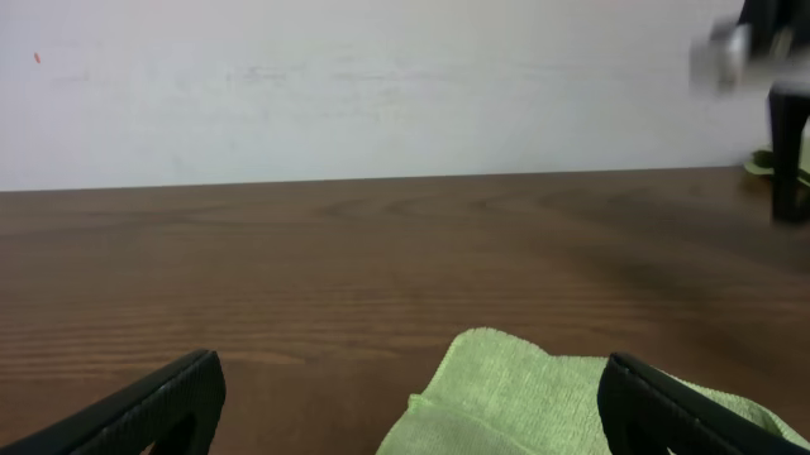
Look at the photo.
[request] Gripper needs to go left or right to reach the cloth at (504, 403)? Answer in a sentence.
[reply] In this image, the cloth at (504, 403) sits on the gripper's right.
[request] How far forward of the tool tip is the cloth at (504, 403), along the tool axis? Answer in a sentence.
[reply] The forward offset of the cloth at (504, 403) from the gripper's fingertips along the gripper's axis is 5.2 in.
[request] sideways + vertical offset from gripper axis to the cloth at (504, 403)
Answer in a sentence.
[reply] The sideways and vertical offset from the gripper's axis to the cloth at (504, 403) is 2.7 in to the right and 6.4 in down.
